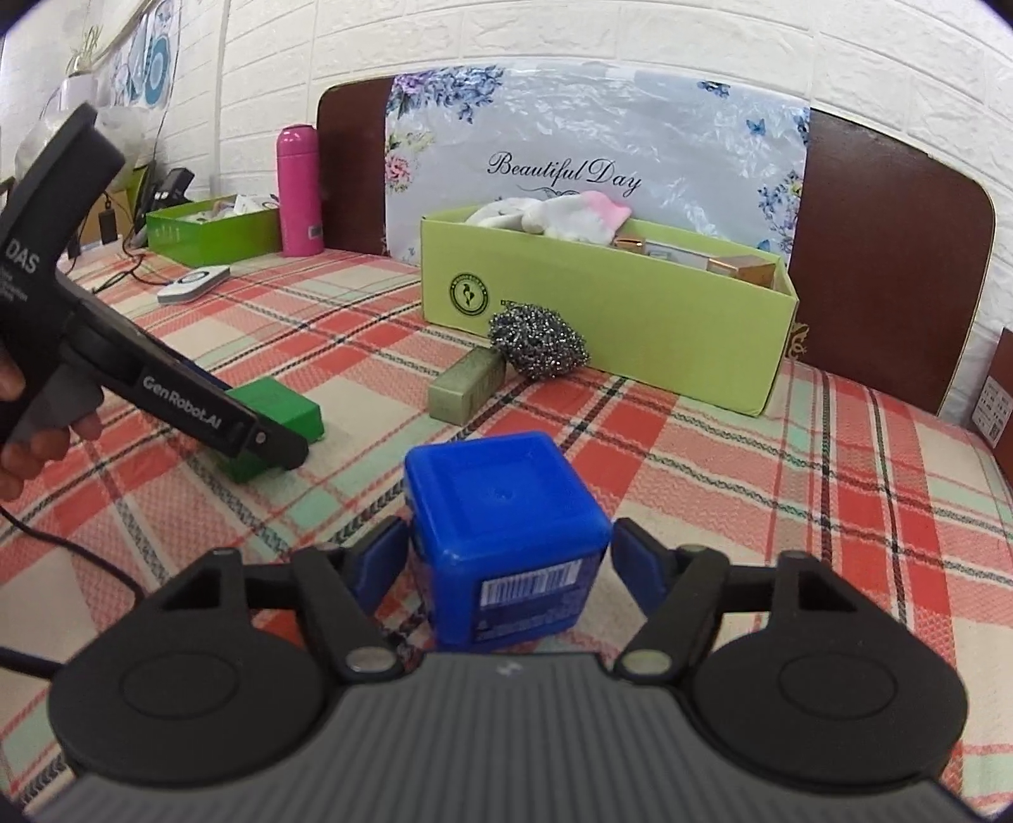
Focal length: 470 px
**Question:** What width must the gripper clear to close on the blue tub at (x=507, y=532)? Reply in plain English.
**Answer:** Around 5.0 cm, I'd say.

